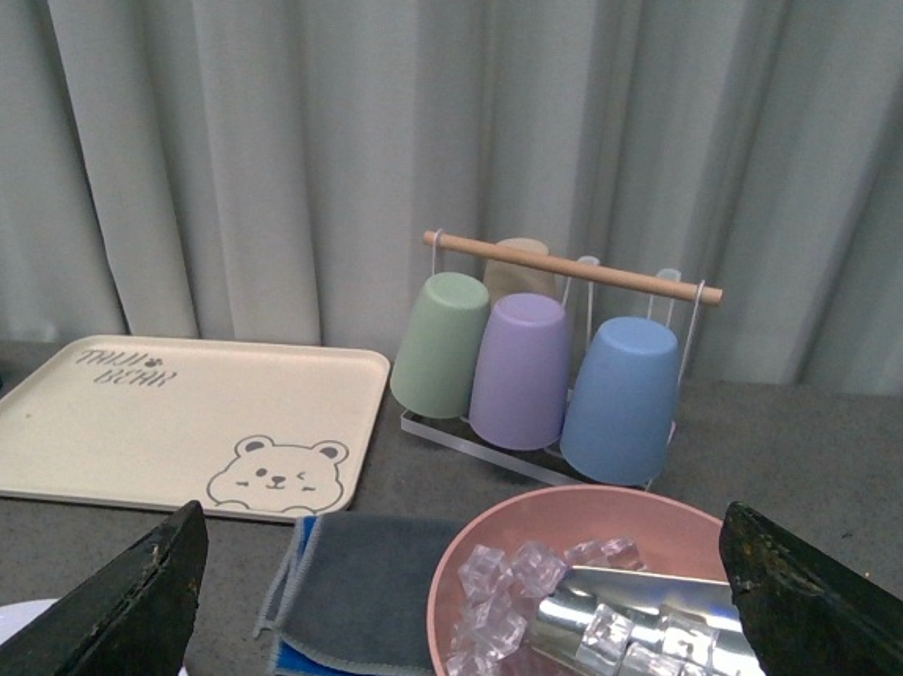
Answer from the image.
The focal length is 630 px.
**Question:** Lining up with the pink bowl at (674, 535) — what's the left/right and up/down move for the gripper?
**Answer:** 15.4 centimeters to the right and 19.7 centimeters down in the gripper's frame.

